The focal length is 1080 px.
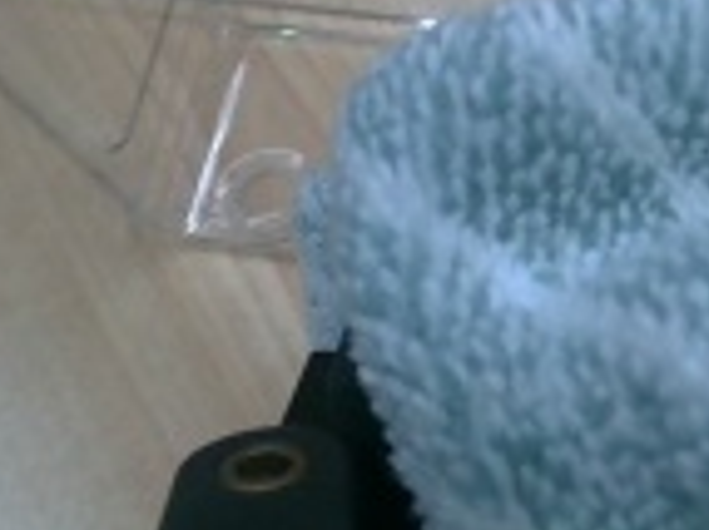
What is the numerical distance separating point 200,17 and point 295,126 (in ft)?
0.099

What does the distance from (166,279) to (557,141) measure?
121 mm

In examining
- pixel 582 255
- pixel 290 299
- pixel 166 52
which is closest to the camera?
pixel 582 255

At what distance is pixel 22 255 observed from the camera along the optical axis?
0.639 feet

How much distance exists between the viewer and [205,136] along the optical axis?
19.6 cm

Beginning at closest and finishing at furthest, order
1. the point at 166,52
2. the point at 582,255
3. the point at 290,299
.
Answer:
1. the point at 582,255
2. the point at 290,299
3. the point at 166,52

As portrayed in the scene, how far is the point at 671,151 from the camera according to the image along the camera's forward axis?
0.247 feet

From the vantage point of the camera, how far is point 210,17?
0.205 m

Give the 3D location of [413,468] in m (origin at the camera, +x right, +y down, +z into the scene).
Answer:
(0.004, 0.014, 0.076)

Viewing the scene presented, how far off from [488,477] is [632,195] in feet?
0.073

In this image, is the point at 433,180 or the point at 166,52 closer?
the point at 433,180

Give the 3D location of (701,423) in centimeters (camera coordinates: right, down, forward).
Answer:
(2.2, 1.0, 6.6)

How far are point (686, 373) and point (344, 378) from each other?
2.7cm

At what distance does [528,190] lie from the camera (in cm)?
7.6

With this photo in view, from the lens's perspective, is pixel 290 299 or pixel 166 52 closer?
pixel 290 299

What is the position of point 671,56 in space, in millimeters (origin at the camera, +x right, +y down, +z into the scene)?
(23, -15, 75)

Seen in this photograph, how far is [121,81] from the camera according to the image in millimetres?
203

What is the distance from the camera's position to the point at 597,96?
0.248 ft

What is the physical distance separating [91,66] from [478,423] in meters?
0.151

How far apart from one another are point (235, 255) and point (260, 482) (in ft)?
0.373

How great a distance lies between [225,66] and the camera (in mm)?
200

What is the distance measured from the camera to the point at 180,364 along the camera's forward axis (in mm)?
182
